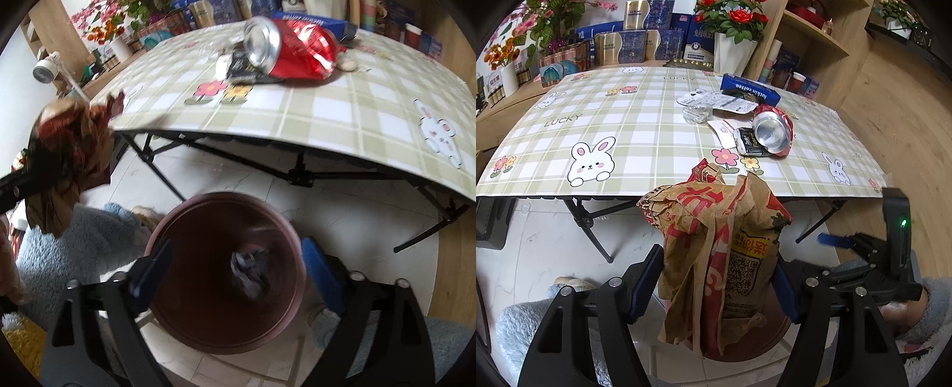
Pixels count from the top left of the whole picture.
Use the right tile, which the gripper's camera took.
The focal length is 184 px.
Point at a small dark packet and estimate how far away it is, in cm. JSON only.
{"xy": [748, 146], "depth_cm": 27.1}
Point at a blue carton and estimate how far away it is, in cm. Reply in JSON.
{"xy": [749, 89], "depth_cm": 36.3}
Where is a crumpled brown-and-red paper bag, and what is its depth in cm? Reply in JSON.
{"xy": [723, 253], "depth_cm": 8.2}
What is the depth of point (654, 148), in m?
0.250
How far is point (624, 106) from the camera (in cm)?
30.6
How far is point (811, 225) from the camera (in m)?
0.881
